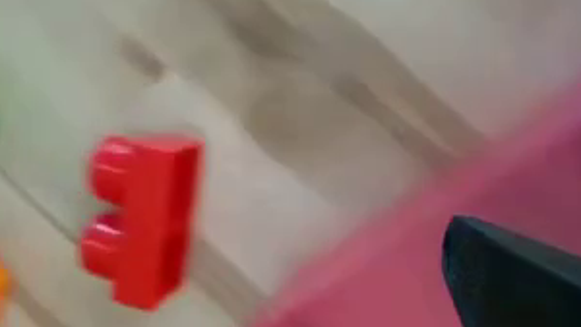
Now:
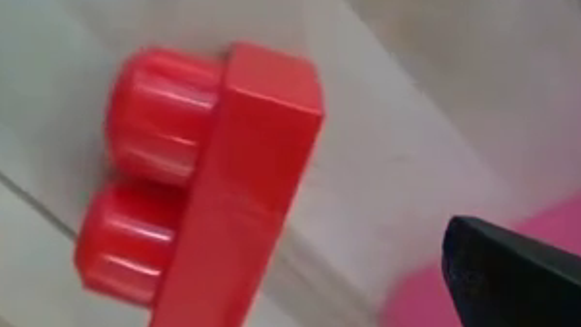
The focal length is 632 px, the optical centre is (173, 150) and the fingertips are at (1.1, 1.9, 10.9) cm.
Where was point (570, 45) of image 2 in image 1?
[349, 122]
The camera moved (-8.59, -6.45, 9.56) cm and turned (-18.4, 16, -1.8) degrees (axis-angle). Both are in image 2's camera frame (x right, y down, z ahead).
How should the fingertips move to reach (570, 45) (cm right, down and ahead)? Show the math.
Match in image 1: (349, 122)
Lens distortion: small
With the camera's turn undone = (349, 122) rotated by (18.4, -16, 1.8) degrees = (176, -85)
Shift in x = 176 - 570 = -394 px
Pixels from centre = 176 - 173 = 3 px
Depth = (focal length * move right - pixels from centre * move ahead) / shift = (632 * (-8.59) - 3 * 9.56) / (-394) = (-5428.88 - 28.68) / (-394) = -5457.56 / (-394) = 13.9 cm
Right of the camera = (x - centre x) * depth / focal length = (570 - 173) * 13.9 / 632 = 8.7 cm
Down from the camera = (y - centre y) * depth / focal length = (45 - 150) * 13.9 / 632 = -2.3 cm
Offset = (right, down, depth) - fingertips = (8.7, -2.3, 13.9) - (1.1, 1.9, 10.9) = (7.6, -4.2, 3.0) cm
Between the fingers? no
